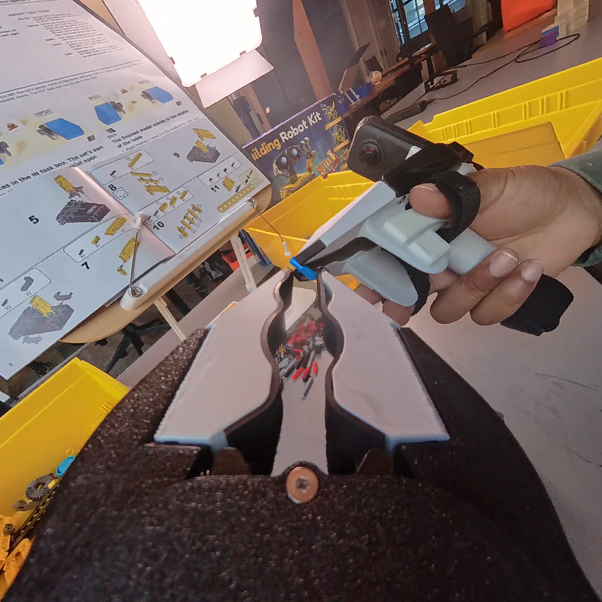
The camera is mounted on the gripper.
What distance separates the stand seen at (175, 269) from the camera? I need it in cm. Tell me briefly.
Answer: Depth: 32 cm.
Checking: how far is the spot at pixel (105, 275) from my camera right now? I need it in cm. Tell me briefly.
Answer: The camera is 29 cm from the spot at pixel (105, 275).
Depth of the spot at pixel (144, 101) from the viewer? I need it in cm. Tell me briefly.
Answer: I'd say 38 cm.
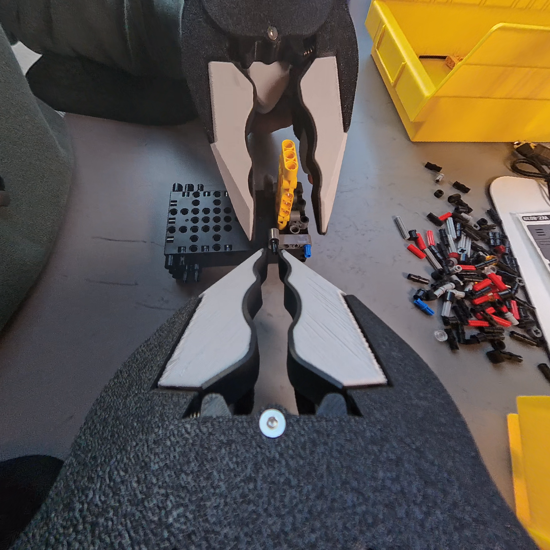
What distance separates the black pin seen at (273, 241) from the camera? I need it in cm. Tell me briefly.
Answer: Depth: 15 cm.
Checking: how far is the spot at pixel (405, 467) from my camera right now? I need it in cm. Tell me briefly.
Answer: The camera is 5 cm from the spot at pixel (405, 467).
Depth of the spot at pixel (497, 288) from the viewer? I need it in cm. Tell me briefly.
Answer: I'd say 19 cm.
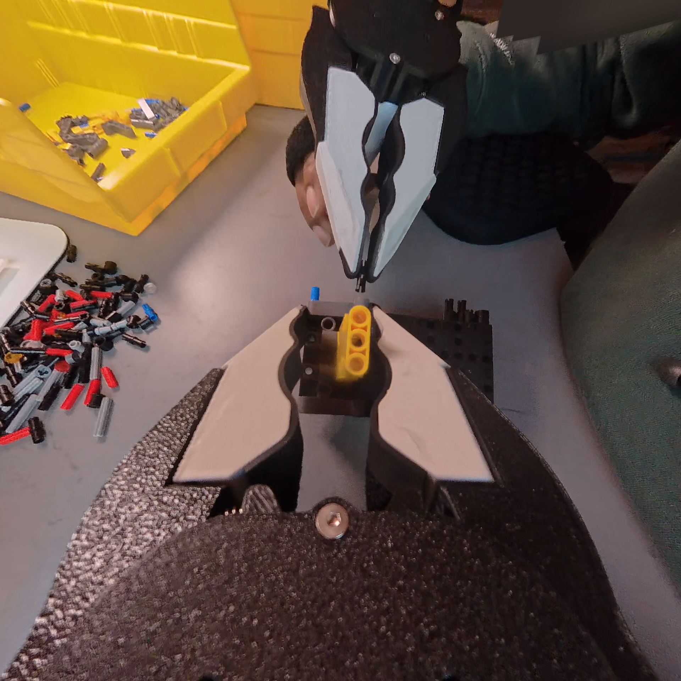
What distance separates the small black pin seen at (360, 285) from the camera? I need it in cm. Tell me briefly.
Answer: Depth: 15 cm.
Checking: how far is the yellow holed beam seen at (355, 346) from my camera right now? I need it in cm. Tell me briefly.
Answer: The camera is 10 cm from the yellow holed beam seen at (355, 346).
Depth of the blue pin seen at (315, 293) from the viewer? I need it in cm. Tell me briefly.
Answer: I'd say 15 cm.
